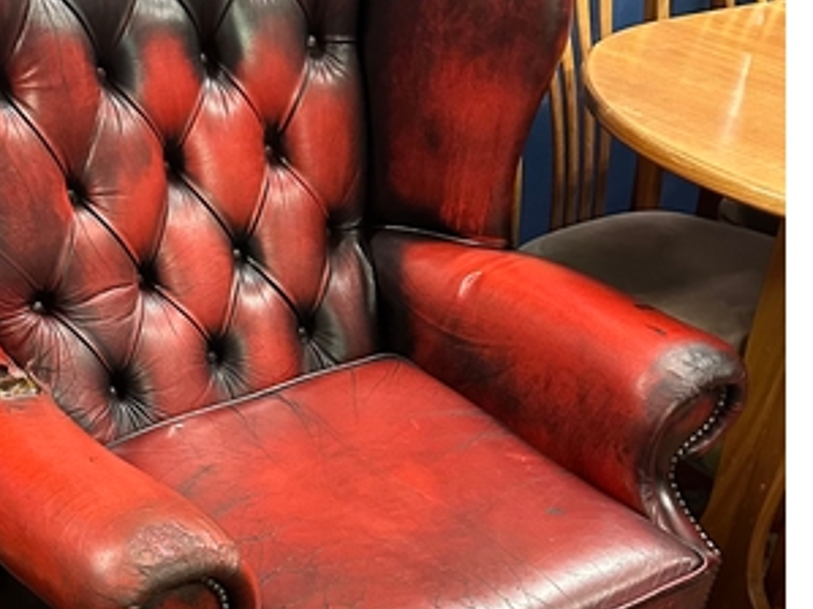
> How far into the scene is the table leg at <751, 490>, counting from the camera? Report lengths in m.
2.28 metres
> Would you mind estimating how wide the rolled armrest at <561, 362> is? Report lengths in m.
0.17 metres
